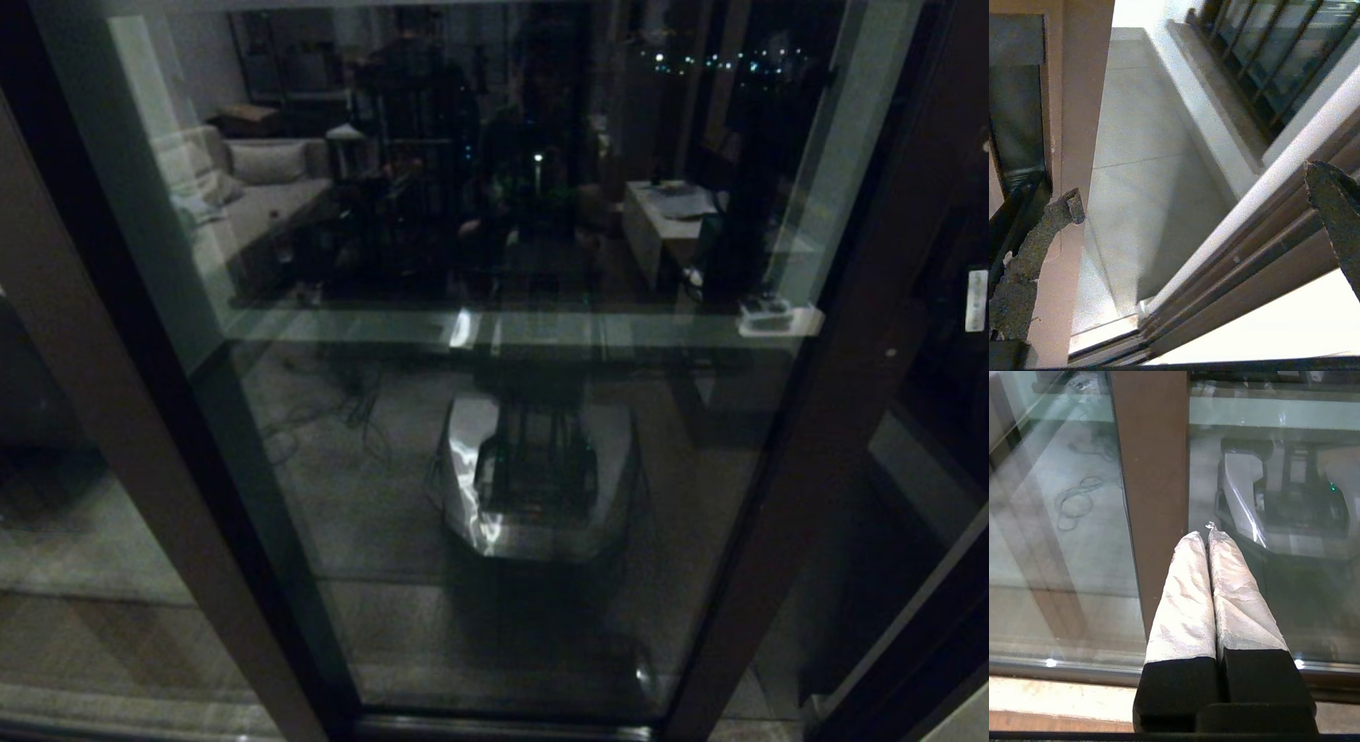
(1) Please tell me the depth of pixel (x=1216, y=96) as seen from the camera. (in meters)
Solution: 1.445
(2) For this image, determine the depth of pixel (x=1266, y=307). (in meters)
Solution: 0.551
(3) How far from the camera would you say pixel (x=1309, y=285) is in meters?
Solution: 0.453
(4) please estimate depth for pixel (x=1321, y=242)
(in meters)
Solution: 0.405
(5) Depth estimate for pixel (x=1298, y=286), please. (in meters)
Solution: 0.471
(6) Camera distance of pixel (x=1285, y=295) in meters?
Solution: 0.501
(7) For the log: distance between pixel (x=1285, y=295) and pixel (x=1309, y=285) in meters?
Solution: 0.059
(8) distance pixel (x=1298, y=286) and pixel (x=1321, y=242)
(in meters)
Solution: 0.099
